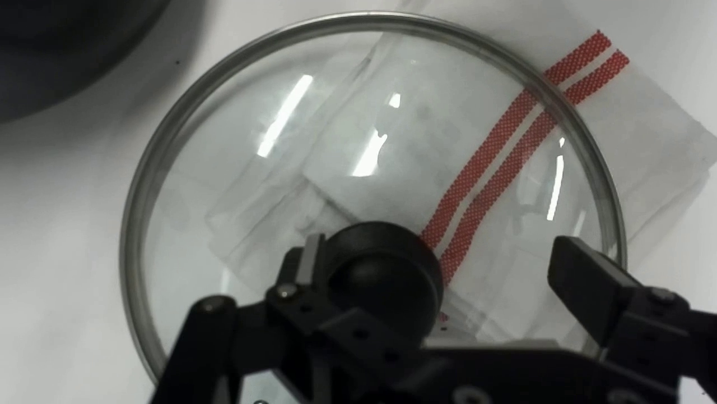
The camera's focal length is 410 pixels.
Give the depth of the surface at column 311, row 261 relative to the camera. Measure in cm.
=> ~13 cm
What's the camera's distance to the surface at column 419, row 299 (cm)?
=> ~16 cm
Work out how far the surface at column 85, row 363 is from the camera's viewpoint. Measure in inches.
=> ~8 in
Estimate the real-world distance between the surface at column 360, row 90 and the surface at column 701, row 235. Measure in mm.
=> ~207 mm
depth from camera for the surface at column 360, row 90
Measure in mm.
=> ~188 mm
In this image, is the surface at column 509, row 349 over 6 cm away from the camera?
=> yes
